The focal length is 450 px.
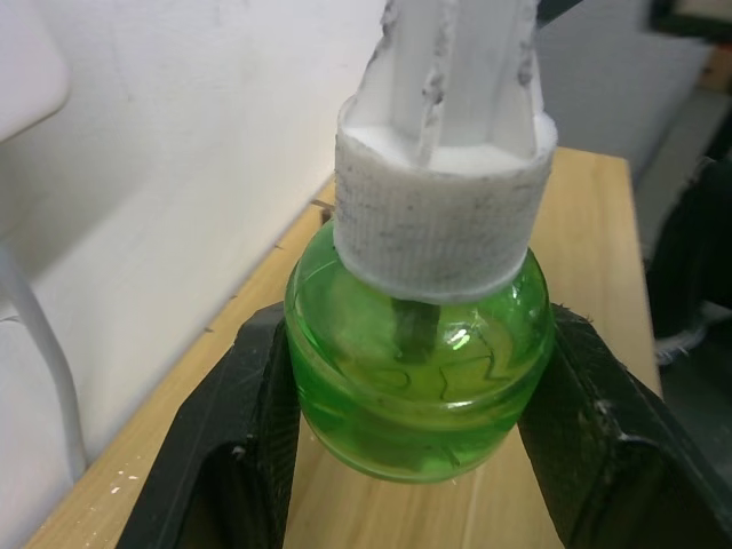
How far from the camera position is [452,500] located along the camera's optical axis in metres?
0.230

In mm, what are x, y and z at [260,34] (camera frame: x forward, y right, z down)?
(280, -66, -150)

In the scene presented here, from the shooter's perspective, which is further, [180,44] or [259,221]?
[259,221]

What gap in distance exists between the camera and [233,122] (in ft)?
0.922

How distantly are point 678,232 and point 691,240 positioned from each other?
0.025 m

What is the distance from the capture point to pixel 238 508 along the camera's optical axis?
61mm

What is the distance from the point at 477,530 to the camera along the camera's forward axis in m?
0.221

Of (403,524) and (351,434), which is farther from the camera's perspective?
(403,524)

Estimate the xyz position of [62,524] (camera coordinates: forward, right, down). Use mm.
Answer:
(214, -146, 121)

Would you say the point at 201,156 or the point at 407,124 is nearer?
the point at 407,124

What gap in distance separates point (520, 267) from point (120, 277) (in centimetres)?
22.0

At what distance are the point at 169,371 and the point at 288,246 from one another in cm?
13.3

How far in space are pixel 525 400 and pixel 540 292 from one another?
17mm

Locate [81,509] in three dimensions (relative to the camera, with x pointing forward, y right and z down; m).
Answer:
(0.218, -0.139, 0.116)

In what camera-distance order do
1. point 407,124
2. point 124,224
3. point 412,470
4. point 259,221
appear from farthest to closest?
point 259,221
point 124,224
point 412,470
point 407,124

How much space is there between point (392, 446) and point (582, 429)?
2.7 cm

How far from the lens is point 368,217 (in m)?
0.055

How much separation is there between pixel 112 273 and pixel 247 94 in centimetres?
14.1

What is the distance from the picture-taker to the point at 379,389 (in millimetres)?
62

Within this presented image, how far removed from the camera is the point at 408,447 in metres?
0.069

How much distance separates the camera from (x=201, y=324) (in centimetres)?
31.1

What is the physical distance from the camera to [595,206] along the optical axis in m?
0.433

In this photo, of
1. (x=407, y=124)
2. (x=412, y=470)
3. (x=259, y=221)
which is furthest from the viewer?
(x=259, y=221)
